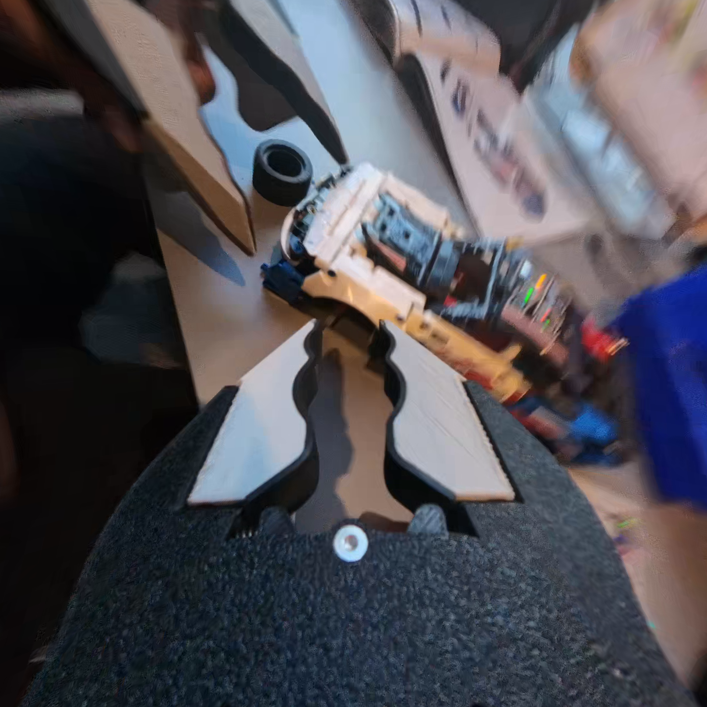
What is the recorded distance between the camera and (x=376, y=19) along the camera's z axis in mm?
356

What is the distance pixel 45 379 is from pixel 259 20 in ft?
0.88

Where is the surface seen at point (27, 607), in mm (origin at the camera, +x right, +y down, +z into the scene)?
(-189, 147, 172)

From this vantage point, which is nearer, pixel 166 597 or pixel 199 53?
pixel 166 597

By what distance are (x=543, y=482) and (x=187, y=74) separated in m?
0.20

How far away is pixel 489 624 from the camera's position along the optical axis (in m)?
0.04

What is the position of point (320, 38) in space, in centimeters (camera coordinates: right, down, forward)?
(-3.6, -34.0, 32.0)

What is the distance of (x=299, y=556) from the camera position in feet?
0.16

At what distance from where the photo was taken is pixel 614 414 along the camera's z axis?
206 millimetres

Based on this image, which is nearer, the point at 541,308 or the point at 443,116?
the point at 541,308

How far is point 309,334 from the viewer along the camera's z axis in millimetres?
122

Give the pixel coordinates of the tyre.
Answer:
[281,172]

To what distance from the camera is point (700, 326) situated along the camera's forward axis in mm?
356

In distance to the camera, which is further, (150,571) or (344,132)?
(344,132)

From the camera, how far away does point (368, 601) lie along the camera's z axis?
0.04 metres

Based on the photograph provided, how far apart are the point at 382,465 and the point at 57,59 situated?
0.844 feet

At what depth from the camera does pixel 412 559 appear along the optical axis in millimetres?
49

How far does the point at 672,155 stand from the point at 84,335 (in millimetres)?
704
